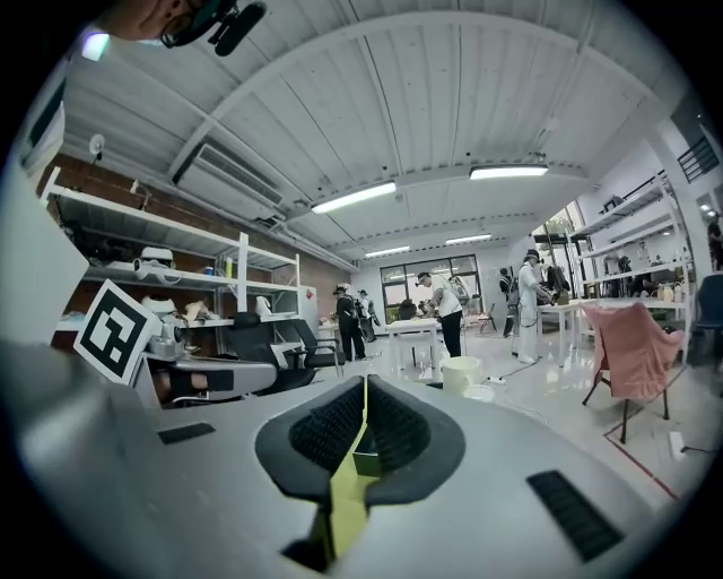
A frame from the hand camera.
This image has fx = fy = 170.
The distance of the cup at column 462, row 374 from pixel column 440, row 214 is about 4.19 m.
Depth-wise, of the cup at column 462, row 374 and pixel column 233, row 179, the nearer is the cup at column 462, row 374.
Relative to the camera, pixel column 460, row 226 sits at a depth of 4.08 m.
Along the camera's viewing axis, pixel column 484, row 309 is 5.33 m out.
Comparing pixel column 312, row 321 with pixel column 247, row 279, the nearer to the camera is pixel column 247, row 279.
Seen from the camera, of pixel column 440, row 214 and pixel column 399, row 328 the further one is pixel column 440, row 214.
